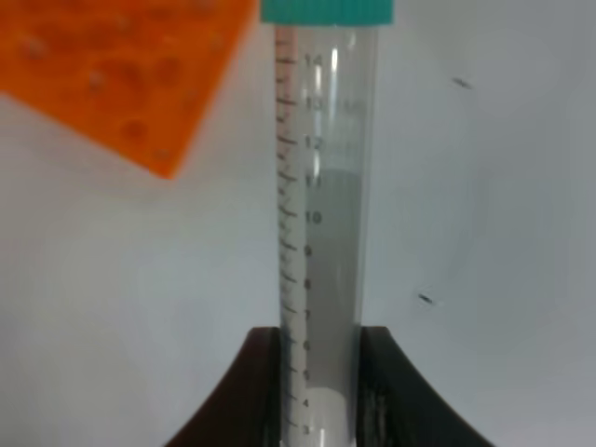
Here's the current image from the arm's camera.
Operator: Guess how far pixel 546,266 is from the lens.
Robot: 12.5 inches
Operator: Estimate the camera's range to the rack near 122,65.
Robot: 10.5 inches
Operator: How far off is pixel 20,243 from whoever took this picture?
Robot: 12.4 inches
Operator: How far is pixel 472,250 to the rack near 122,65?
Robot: 8.2 inches
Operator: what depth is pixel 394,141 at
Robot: 12.6 inches
